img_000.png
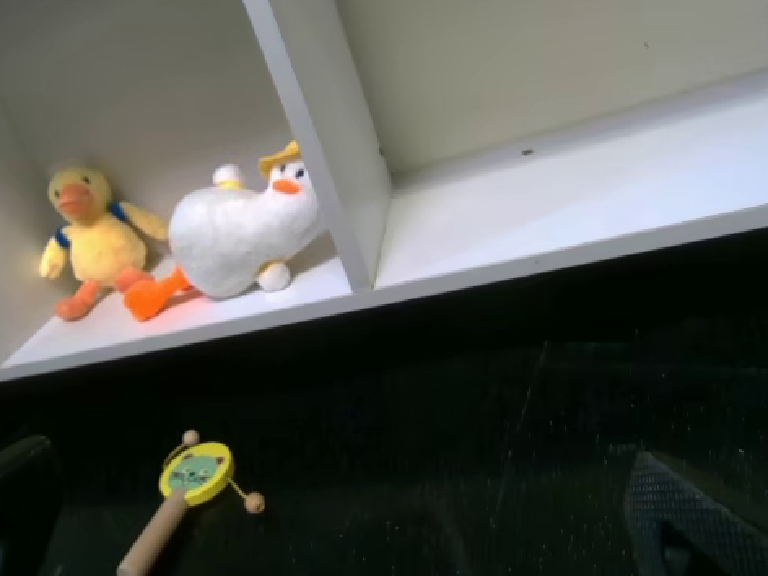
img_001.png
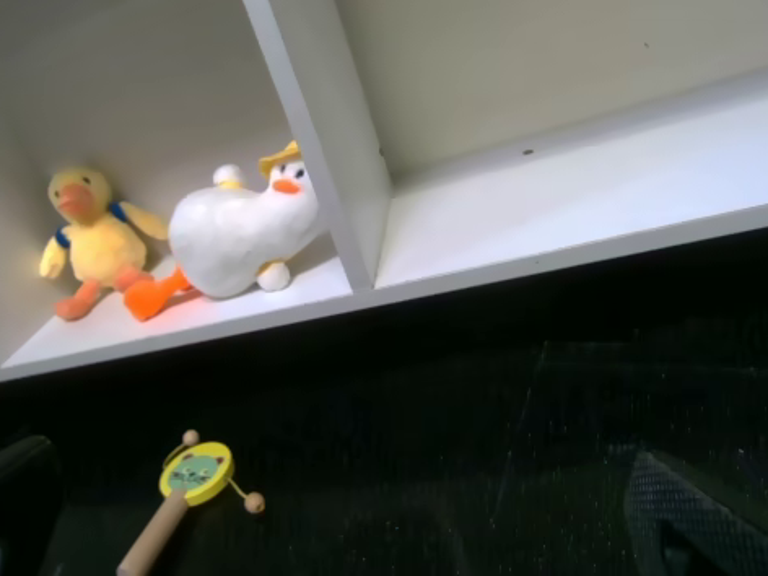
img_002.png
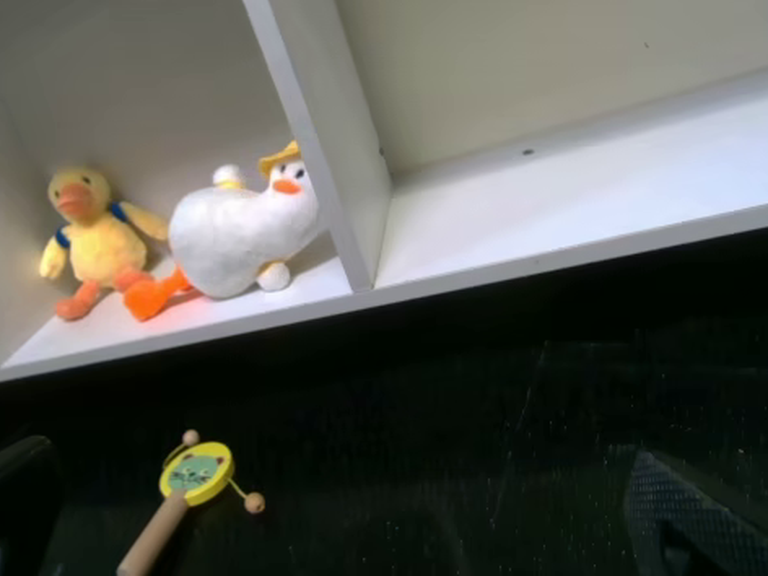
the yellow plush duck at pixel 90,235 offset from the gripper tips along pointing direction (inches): 13.8
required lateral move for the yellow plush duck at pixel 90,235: left
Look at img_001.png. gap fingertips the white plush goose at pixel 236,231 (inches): 10.2
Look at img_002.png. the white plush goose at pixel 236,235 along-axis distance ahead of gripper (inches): 9.7
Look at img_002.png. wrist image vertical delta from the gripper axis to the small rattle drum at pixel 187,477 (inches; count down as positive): +8.0
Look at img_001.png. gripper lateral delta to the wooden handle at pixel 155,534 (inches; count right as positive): -3.8
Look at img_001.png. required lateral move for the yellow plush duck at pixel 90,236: left
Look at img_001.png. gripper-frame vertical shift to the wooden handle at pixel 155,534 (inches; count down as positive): +8.0
